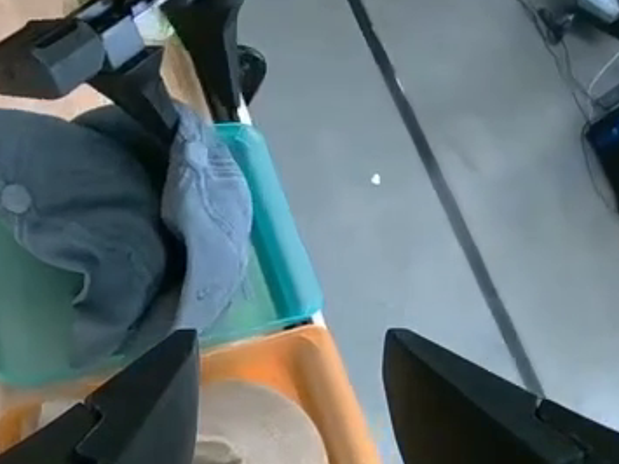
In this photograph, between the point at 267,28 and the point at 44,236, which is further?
the point at 267,28

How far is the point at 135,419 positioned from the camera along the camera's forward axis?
2.63 inches

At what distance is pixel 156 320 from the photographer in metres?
0.35

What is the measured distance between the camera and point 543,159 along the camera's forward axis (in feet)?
8.41

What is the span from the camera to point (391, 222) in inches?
76.48

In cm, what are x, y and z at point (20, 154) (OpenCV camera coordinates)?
(-17.4, -4.7, 32.5)

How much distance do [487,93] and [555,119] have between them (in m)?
0.41

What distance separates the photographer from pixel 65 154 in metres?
0.34

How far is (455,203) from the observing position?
2.16 meters

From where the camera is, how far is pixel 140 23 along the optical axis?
26.7 cm

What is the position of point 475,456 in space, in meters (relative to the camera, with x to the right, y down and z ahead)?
(0.021, 0.029, 0.075)

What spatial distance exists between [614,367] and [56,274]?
86.90 inches

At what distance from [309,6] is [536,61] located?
4.190ft

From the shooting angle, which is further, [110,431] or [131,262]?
[131,262]

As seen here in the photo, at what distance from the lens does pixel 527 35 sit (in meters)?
3.02

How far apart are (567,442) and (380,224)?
6.099 feet
